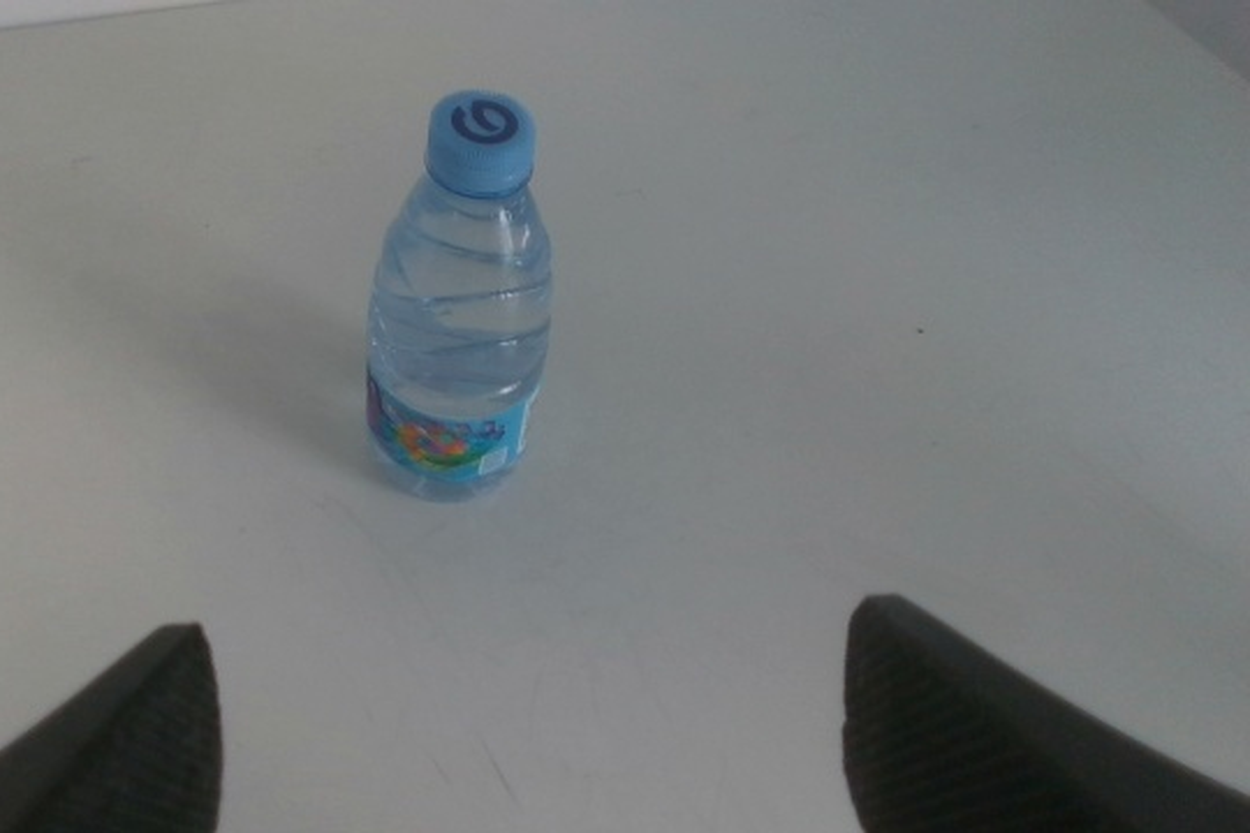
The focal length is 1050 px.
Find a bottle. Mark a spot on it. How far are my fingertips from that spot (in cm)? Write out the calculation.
Where the fingertips would meet: pixel (543, 689), depth ≈ 11.9 cm
Bottle: pixel (459, 297), depth ≈ 32.1 cm
Ahead = object depth − fingertip depth = 32.1 − 11.9 = 20.2 cm
Right of the fingertips ≈ -1.9 cm
Down from the fingertips ≈ -6.8 cm
Total distance = √(ahead² + right² + down²) = √(20.2² + (-1.9)² + (-6.8)²) = 21.4 cm
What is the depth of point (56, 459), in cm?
39.8
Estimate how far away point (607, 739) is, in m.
0.352
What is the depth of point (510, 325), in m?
0.339
